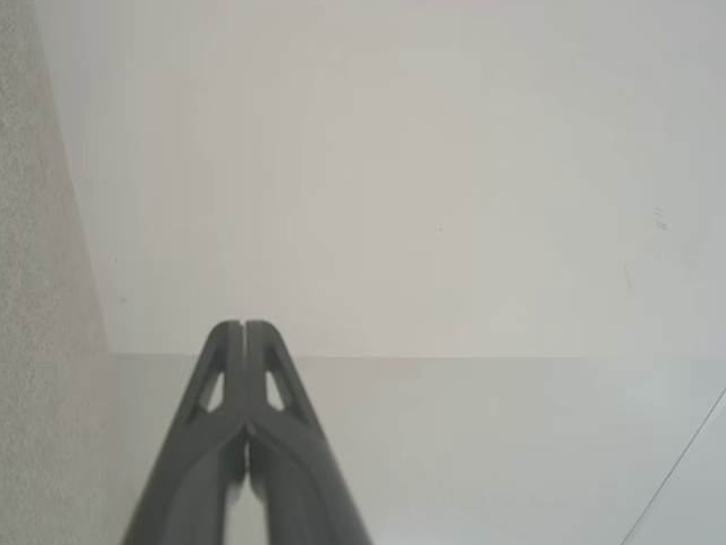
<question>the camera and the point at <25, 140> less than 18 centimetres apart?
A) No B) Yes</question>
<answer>A) No</answer>
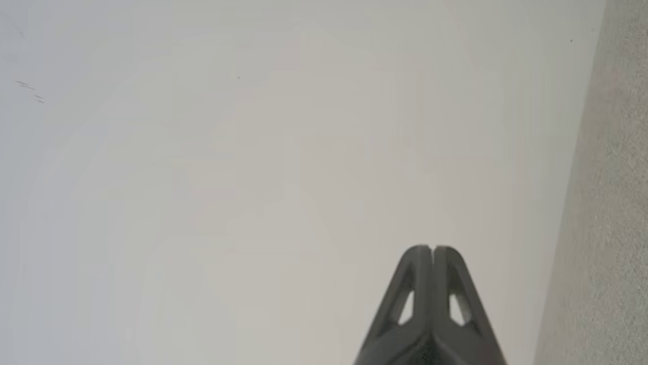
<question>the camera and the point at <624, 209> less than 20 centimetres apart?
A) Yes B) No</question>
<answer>B) No</answer>
